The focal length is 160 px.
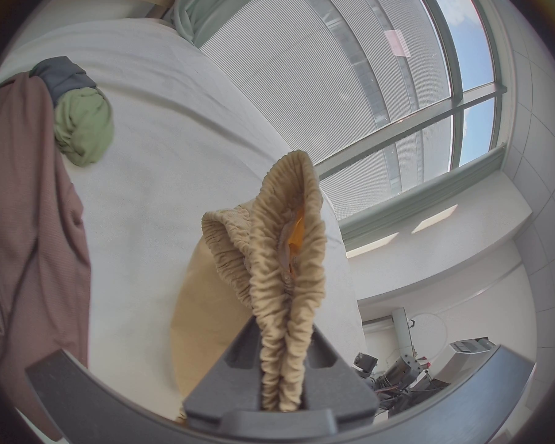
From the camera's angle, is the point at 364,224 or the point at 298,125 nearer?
the point at 298,125

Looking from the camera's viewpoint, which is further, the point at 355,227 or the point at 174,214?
the point at 355,227

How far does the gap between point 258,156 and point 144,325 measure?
0.561 metres

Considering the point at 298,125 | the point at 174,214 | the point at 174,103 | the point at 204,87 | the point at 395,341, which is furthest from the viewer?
the point at 395,341

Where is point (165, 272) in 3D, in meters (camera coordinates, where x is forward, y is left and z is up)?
(0.180, 0.150, -0.067)

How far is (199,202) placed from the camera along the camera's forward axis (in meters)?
0.271

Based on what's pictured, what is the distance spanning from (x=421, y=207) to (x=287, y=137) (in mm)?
1741

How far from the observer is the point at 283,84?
0.846 meters

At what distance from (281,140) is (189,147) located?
83.1 centimetres

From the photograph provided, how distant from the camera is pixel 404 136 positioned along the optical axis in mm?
988

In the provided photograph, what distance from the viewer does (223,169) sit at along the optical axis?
14.18 inches

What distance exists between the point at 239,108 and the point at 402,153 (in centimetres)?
139.4

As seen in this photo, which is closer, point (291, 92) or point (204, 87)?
point (204, 87)

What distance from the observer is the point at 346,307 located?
70.6 cm

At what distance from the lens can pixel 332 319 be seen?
51.6 centimetres

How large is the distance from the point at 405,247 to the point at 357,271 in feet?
2.213

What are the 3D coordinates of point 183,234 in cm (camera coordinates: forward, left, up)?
(22.4, 14.5, -1.9)

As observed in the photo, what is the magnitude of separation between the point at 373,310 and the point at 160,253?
2566 mm

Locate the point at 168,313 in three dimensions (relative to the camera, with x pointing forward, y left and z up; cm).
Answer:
(15.9, 13.9, -11.6)

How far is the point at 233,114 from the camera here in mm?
522

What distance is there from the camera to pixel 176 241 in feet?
0.687

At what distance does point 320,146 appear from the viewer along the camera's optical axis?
4.076 feet

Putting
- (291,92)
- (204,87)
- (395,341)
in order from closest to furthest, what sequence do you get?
(204,87), (291,92), (395,341)
